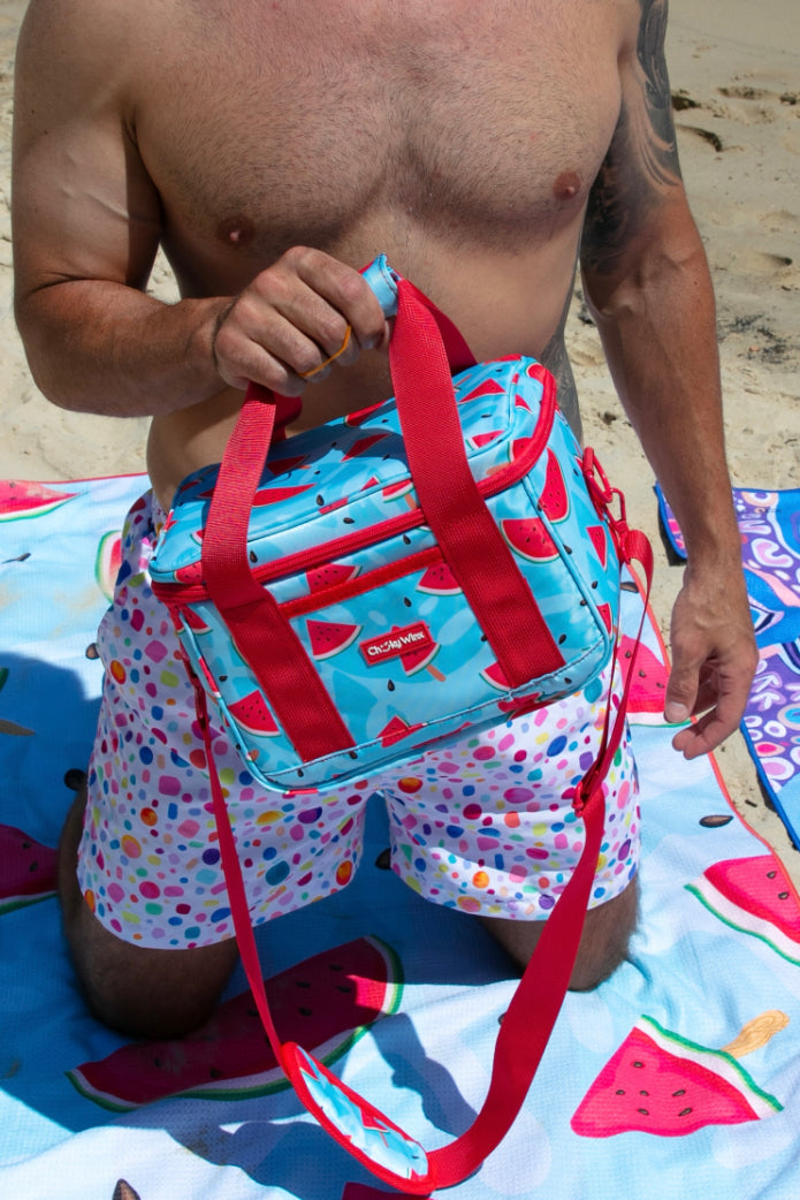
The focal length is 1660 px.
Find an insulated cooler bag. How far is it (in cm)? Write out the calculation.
Position in the image: (403, 639)
Endpoints: (381, 258), (410, 1194)
Apparent size = √((410 − 381)² + (1194 − 258)²) = 936 px
Real size ≈ 64.0 cm
Depth = focal length × real size ÷ apparent size = 1660 × 64.0 ÷ 936 = 113.5 cm
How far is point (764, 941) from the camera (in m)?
1.58
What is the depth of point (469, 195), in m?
1.24
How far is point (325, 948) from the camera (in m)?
1.59
